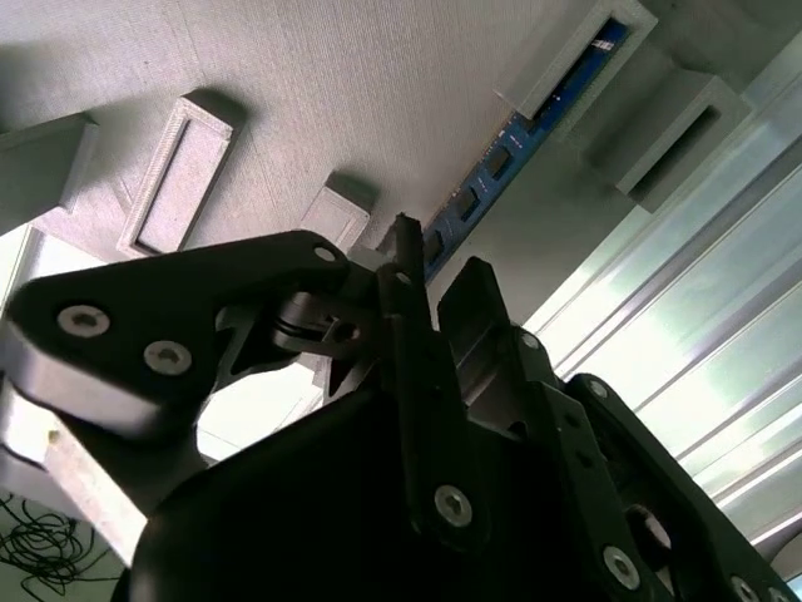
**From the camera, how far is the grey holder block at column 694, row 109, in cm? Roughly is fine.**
13 centimetres

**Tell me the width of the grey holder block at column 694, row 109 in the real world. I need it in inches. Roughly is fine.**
1 inch

